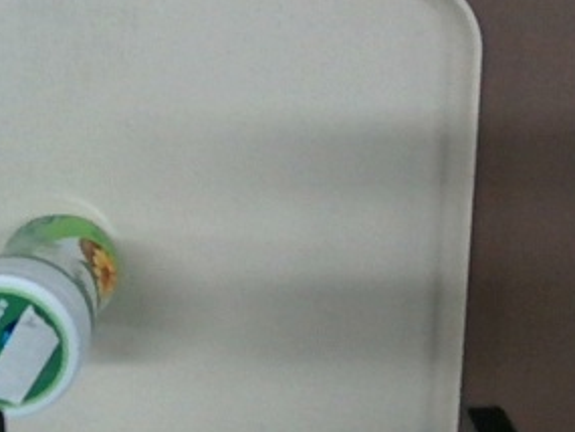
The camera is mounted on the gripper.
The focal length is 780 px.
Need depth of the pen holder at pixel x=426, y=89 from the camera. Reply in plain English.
The camera can't see the pen holder from here.
How far are the spot at pixel x=509, y=324 and the spot at pixel x=479, y=122 from each other? Reply in plain English.
Roughly 9.9 centimeters.
Kindly provide the distance between the tray at pixel x=299, y=146 and the spot at pixel x=190, y=352. Reply in plain English.
Best guess: 11.0 centimeters.
In this picture, how far from the camera is the spot at pixel x=319, y=152? Reply in plain English.
34.5 centimeters from the camera.
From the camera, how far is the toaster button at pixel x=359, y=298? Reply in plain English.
The camera can't see the toaster button from here.
